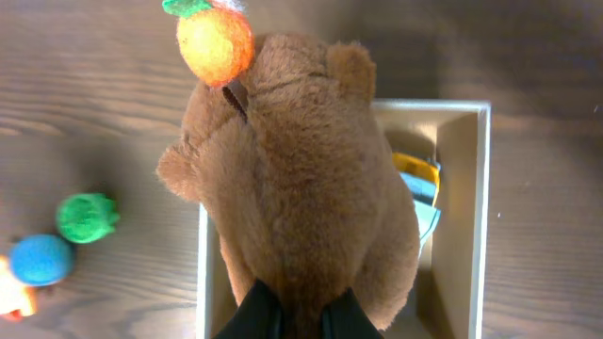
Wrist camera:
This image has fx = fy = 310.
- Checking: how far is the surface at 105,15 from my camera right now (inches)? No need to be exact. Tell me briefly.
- It's roughly 13 in from the lens.
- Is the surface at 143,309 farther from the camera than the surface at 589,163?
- yes
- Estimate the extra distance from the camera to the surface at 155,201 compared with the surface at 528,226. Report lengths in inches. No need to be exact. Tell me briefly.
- The surface at 155,201 sits 2 in further back.
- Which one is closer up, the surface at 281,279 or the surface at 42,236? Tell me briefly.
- Looks like the surface at 281,279.
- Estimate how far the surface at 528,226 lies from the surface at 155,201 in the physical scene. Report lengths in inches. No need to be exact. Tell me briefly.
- Around 15 in.
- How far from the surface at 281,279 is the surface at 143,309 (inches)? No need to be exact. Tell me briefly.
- I get 13 in.
